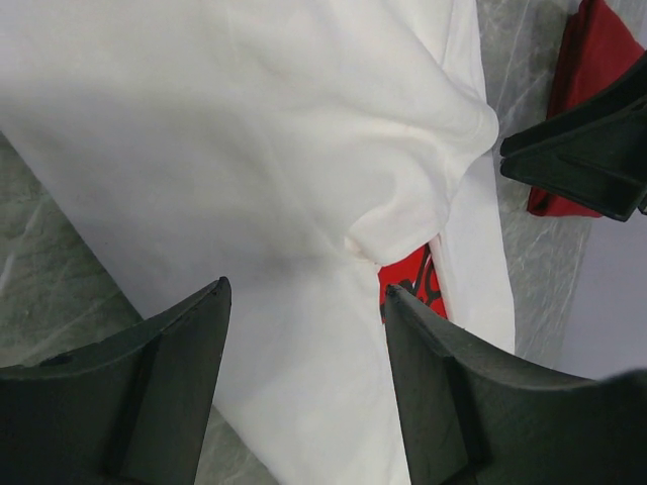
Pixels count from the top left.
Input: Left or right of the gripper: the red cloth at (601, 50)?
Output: right
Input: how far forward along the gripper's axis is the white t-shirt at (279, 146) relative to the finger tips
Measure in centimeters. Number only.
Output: 7.6
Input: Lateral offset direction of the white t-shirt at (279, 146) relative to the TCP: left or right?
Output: left
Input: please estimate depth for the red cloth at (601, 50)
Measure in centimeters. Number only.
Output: 37.9
